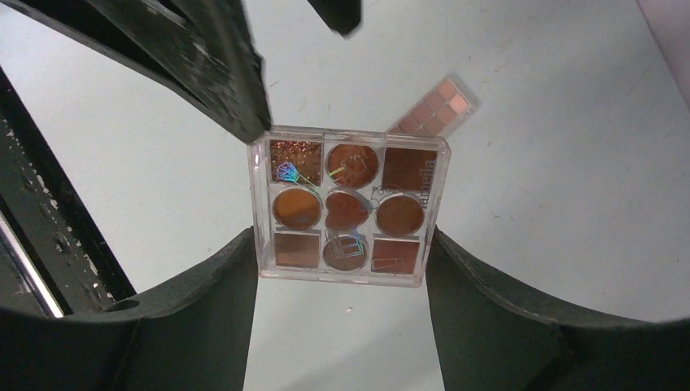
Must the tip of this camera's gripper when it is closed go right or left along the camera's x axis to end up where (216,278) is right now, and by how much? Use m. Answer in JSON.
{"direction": "left", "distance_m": 0.032}

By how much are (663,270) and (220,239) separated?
1.818ft

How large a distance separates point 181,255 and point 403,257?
1.022 ft

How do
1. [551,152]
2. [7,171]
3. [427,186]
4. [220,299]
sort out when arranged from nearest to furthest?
[220,299] < [427,186] < [7,171] < [551,152]

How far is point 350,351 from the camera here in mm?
397

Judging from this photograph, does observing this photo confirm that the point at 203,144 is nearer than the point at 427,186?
No

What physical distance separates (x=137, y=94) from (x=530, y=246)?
484 millimetres

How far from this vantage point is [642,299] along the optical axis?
44.6 centimetres

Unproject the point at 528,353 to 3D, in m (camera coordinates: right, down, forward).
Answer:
(0.031, 0.028, 0.061)

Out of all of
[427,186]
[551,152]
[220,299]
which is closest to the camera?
[220,299]

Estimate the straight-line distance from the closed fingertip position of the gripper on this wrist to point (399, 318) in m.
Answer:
0.291

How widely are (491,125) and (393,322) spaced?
261 millimetres

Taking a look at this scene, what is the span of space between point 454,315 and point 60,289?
1.395ft

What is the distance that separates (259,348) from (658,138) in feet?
1.839

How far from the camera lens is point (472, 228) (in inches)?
16.45

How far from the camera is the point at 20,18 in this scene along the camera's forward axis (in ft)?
1.183

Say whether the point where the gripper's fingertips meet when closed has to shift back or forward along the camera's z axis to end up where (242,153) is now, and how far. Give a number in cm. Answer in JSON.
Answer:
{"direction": "forward", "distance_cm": 23.6}

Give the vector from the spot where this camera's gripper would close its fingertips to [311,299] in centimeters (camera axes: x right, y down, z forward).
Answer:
(-3.9, 9.9, 24.3)

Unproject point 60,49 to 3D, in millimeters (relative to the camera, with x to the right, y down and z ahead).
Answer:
(-302, -154, 364)

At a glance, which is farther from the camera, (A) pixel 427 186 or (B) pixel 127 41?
(A) pixel 427 186

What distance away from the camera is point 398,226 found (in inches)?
5.35

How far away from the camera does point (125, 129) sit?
0.371 m

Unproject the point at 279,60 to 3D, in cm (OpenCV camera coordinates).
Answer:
(-7.7, -15.1, 39.2)

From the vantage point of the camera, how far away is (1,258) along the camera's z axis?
13.82 inches

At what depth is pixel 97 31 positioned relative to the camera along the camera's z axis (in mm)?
91

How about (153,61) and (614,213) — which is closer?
(153,61)

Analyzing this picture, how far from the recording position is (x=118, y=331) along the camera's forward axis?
0.049 meters
